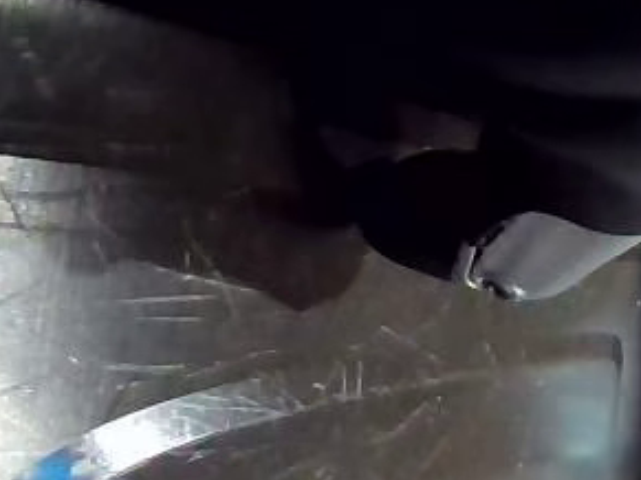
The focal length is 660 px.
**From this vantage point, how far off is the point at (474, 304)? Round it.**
I'd estimate 13 cm.

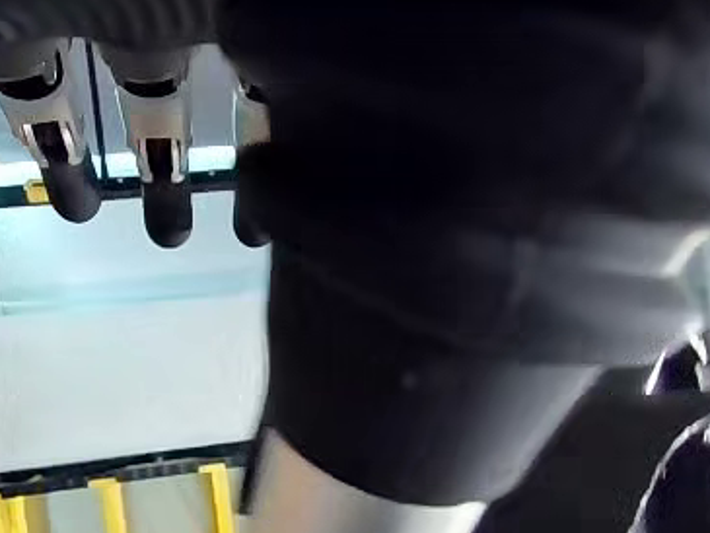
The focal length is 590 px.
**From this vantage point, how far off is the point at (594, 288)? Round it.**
I'd estimate 7 cm.

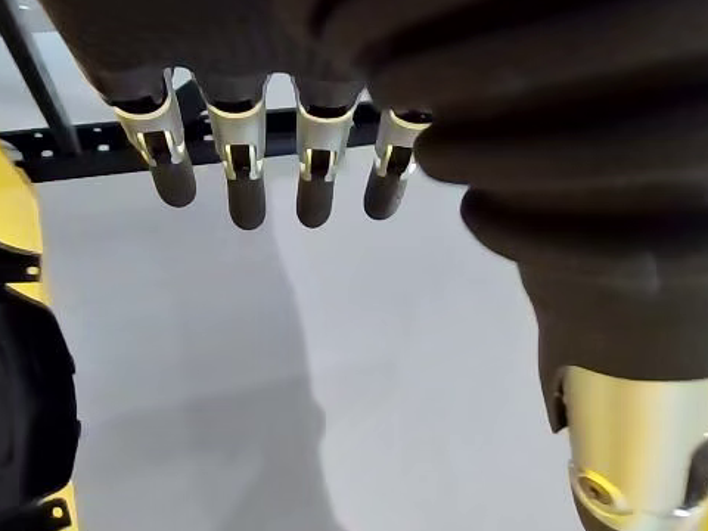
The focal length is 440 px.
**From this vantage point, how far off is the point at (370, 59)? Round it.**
I'd estimate 7 cm.

